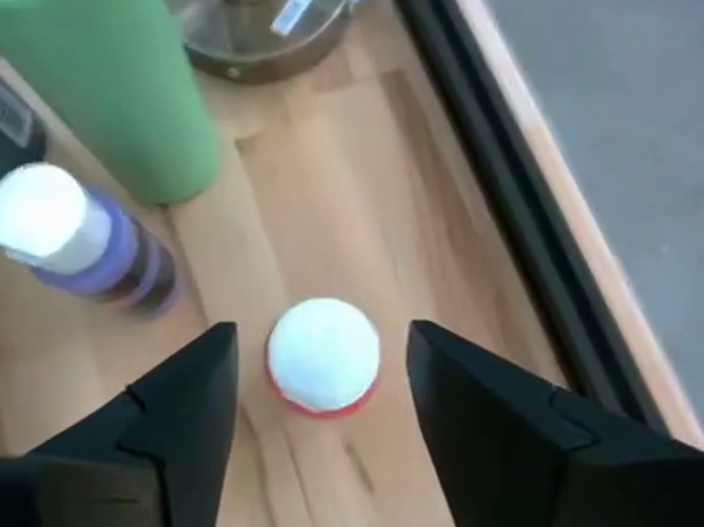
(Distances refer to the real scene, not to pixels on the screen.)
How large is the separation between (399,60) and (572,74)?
44.19 inches

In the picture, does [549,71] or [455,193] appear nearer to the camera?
[455,193]

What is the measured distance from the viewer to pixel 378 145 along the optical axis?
248mm

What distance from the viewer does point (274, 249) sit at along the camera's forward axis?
234 mm

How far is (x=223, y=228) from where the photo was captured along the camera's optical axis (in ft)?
0.770

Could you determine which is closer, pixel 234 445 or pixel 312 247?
pixel 234 445

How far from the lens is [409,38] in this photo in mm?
261

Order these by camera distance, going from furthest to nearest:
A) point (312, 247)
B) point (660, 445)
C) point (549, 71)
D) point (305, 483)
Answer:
point (549, 71)
point (312, 247)
point (305, 483)
point (660, 445)

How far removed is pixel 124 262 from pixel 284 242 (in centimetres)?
8.5

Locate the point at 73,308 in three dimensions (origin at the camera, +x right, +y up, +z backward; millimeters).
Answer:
(-122, -20, -222)

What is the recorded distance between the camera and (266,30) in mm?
237

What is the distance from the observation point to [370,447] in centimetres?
21.8

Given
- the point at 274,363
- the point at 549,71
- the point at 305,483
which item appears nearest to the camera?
the point at 274,363

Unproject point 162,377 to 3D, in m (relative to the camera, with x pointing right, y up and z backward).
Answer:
(-0.028, -0.017, -0.076)

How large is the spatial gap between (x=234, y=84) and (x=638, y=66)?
125.4 centimetres

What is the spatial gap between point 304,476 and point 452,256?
110mm

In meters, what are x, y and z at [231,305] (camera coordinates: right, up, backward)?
(-0.052, -0.018, -0.227)

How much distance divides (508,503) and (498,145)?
182 millimetres

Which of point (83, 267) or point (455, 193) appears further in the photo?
point (455, 193)

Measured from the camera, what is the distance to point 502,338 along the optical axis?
23.1cm

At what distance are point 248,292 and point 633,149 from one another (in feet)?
3.892

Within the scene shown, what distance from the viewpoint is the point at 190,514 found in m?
0.068

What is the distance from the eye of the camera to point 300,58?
24.4cm
